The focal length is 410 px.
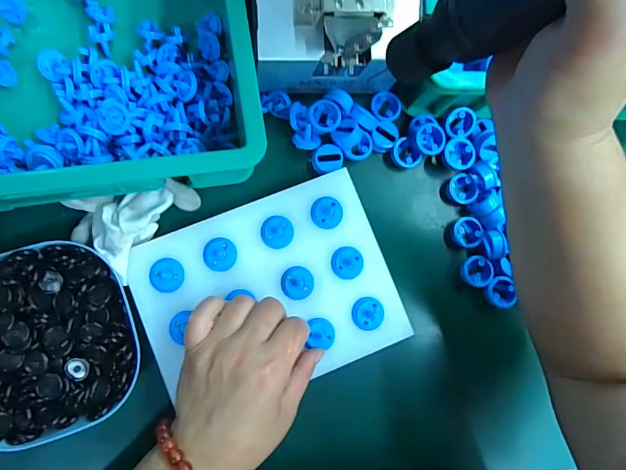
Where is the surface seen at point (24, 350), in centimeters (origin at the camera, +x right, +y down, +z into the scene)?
(-22.0, 8.8, 29.8)

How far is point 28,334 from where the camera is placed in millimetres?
298

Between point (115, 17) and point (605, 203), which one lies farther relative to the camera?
point (115, 17)

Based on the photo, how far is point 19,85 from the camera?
0.334 metres

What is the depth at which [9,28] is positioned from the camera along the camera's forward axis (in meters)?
0.321

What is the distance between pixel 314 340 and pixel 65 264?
0.669ft

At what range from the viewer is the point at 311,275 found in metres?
0.337

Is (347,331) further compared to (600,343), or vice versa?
(347,331)

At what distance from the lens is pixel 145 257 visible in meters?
0.315

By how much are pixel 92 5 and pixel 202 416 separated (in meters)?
0.336

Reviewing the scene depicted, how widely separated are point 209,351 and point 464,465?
0.826 feet

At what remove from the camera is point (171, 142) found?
32.5cm

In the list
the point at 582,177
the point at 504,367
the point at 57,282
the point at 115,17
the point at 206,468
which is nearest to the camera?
the point at 582,177

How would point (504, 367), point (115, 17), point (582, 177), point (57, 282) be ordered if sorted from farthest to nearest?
point (504, 367), point (115, 17), point (57, 282), point (582, 177)

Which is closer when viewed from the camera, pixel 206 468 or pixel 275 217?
pixel 206 468

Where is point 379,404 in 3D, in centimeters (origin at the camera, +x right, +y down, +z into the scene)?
(5.7, 14.7, 36.7)

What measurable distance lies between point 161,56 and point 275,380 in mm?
272

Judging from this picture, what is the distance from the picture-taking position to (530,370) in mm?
383

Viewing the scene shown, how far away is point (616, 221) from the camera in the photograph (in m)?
0.227

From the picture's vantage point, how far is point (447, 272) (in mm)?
382

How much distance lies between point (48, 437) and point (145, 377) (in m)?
0.078

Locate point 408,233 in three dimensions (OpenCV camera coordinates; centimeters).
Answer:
(8.3, -0.2, 37.8)

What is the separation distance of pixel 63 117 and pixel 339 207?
239 millimetres
